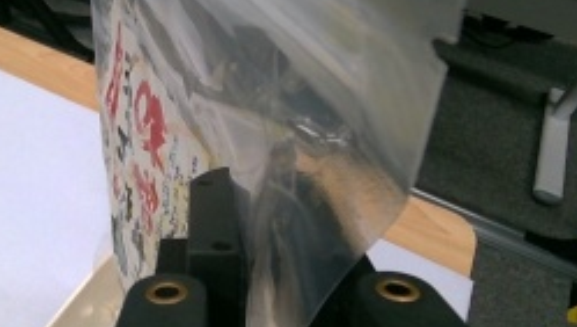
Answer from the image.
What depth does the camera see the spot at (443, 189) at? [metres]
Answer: Estimated at 1.430 metres.
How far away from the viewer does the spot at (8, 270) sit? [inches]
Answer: About 13.2 inches from the camera.
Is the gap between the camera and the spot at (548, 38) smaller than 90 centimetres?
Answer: no
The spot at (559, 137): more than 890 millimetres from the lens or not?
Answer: yes
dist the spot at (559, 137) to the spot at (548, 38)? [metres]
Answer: Around 0.583 metres, point to point.
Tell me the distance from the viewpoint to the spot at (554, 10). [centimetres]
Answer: The camera is 153.2 centimetres from the spot at (554, 10).
